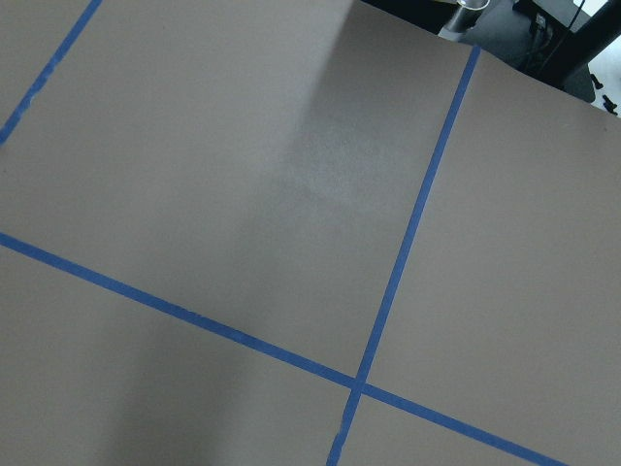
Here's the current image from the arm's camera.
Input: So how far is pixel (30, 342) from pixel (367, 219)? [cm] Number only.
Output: 32.6
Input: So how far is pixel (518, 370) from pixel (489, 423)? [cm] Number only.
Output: 6.0
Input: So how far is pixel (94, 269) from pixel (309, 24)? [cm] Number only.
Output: 34.6
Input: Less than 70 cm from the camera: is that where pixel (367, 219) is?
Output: Yes
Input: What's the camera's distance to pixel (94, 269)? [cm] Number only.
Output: 40.8
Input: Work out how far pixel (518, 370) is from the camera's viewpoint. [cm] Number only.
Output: 44.2
